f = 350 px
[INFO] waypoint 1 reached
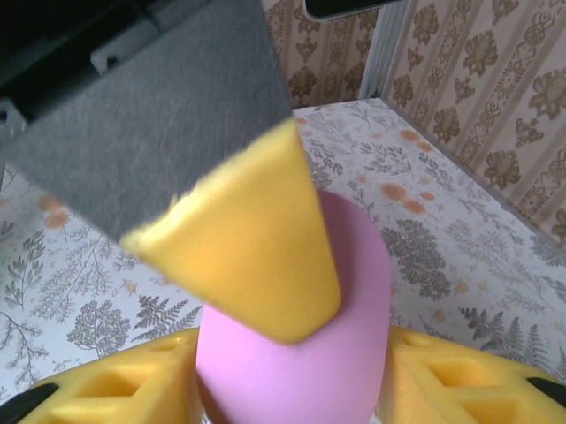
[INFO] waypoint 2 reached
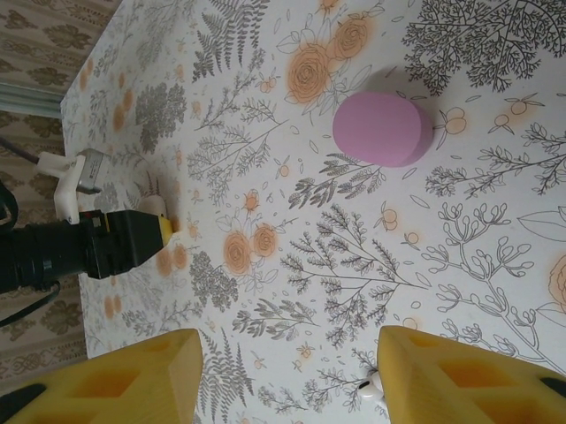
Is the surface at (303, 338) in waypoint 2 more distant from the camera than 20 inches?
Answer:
Nope
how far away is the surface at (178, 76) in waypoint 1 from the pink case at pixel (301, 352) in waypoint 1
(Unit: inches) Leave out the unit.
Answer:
2.2
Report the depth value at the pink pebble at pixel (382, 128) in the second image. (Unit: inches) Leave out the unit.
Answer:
7.8
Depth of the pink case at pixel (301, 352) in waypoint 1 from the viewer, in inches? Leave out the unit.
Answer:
2.8
